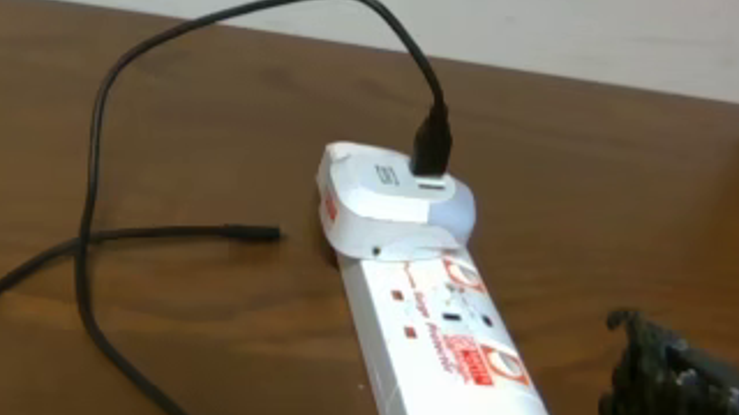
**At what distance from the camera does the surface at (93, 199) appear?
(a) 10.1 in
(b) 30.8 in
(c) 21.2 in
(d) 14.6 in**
d

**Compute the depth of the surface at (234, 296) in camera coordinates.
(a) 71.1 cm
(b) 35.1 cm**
b

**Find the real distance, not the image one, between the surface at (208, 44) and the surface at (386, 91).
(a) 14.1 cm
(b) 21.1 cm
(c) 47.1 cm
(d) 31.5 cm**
a

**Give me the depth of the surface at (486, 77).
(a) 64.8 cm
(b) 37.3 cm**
a

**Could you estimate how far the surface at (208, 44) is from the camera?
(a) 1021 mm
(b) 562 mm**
b

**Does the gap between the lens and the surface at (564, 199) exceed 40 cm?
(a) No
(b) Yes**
b

